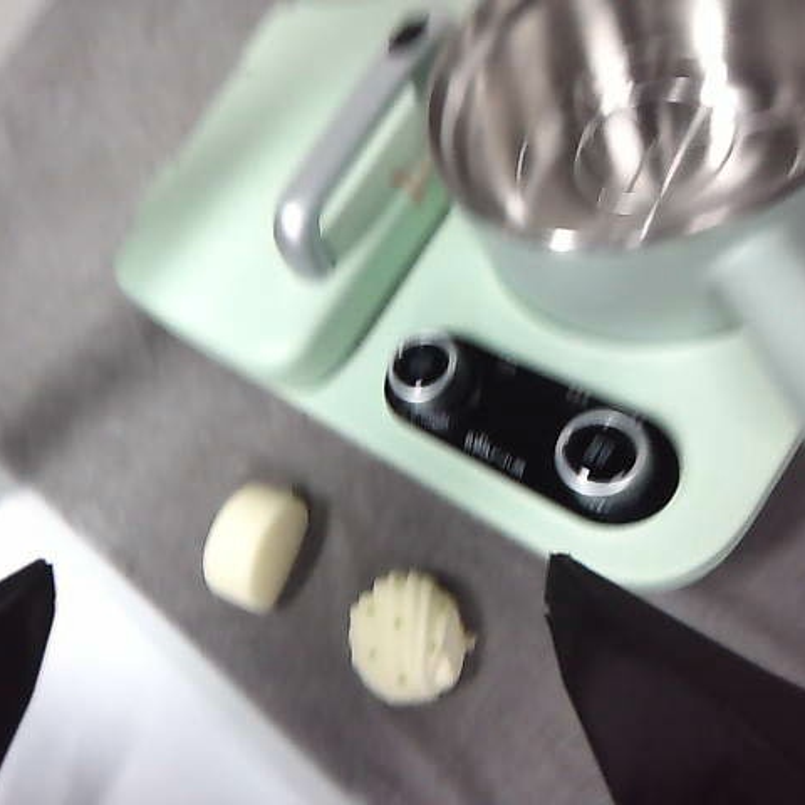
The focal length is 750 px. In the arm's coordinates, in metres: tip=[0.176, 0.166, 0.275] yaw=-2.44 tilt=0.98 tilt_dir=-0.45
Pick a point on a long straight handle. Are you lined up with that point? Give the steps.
Long straight handle: pixel (411, 49)
Spot straight below the gripper: (608, 724)
Gap right in the image ≈ -0.012 m
Gap up in the image ≈ 0.271 m
Image right, in the arm's axes = (cos(yaw), sin(yaw)) = (cos(-2.44), sin(-2.44)) = (-0.764, -0.645)
Image up, in the arm's axes = (-sin(yaw), cos(yaw)) = (0.645, -0.764)
Move = gap right × image right + gap up × image up = -0.012 × (-0.764, -0.645) + 0.271 × (0.645, -0.764) = (0.184, -0.199) m
Goal = tip + move = (0.176, 0.166) + (0.184, -0.199) = (0.360, -0.033) m
Length of the move = √(0.184² + (-0.199)²) = 0.271 m
Lined up (within 0.02 m)? 0.271 ≥ 0.02, so no
